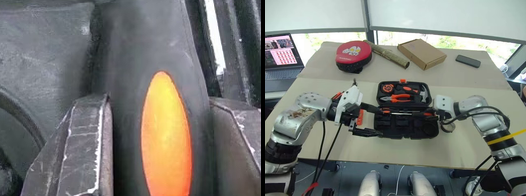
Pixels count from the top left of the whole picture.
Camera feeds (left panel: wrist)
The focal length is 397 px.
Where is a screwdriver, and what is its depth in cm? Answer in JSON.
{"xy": [150, 108], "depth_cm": 8.0}
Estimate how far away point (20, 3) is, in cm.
11.2
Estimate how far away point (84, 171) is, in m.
0.06
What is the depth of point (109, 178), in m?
0.07
